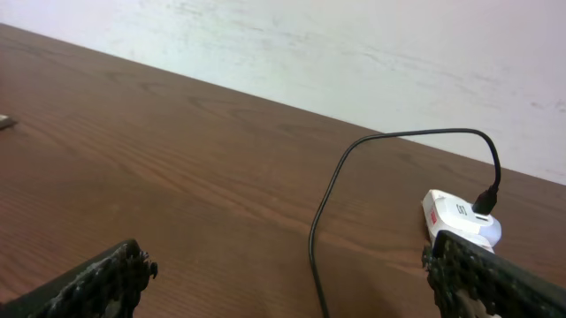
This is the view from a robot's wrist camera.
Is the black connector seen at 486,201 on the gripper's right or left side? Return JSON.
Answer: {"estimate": "right"}
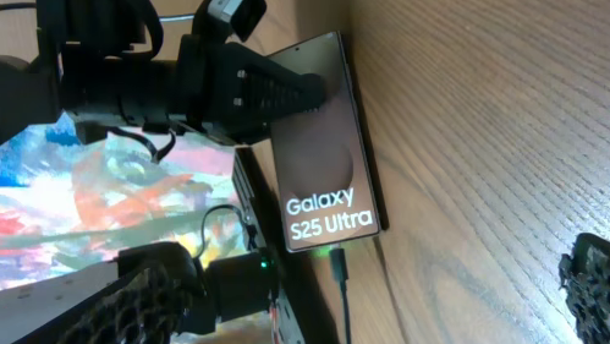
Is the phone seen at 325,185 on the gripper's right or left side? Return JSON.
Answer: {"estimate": "left"}
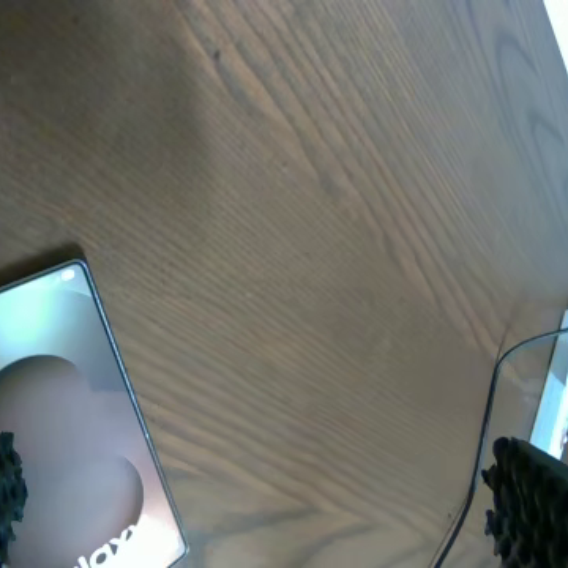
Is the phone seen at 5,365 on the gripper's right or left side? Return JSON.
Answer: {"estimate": "left"}
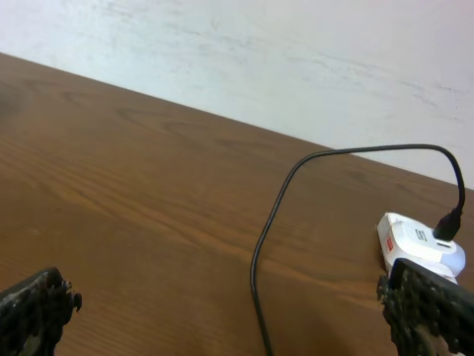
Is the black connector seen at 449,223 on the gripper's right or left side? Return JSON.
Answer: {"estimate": "right"}
